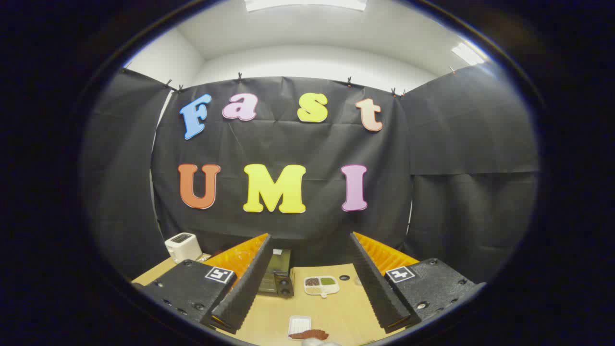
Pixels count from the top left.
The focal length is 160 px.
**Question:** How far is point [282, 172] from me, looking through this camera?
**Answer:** 85.7 cm.

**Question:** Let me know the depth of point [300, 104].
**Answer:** 88.9 cm.

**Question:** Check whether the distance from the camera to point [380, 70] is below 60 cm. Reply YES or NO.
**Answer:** NO.

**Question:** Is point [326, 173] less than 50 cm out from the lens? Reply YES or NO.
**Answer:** NO.

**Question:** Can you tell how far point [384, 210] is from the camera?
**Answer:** 87.7 cm.

